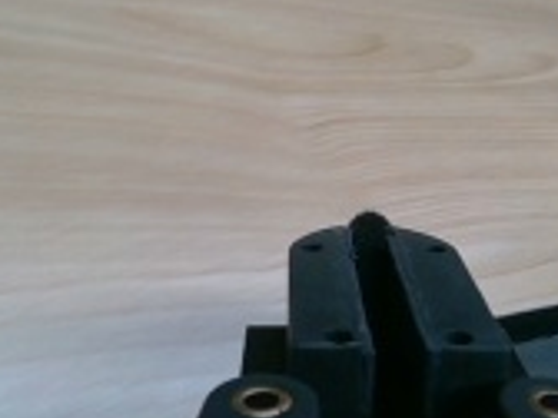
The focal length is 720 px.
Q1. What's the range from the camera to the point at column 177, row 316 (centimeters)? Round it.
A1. Around 17 cm.

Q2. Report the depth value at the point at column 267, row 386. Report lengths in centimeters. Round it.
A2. The point at column 267, row 386 sits about 7 cm away.

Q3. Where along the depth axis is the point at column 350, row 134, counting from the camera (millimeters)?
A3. Estimated at 235 mm.

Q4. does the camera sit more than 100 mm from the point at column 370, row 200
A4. yes

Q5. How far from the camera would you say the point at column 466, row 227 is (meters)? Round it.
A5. Estimated at 0.23 m.

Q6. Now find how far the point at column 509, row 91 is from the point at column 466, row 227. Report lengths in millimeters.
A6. The distance is about 85 mm.

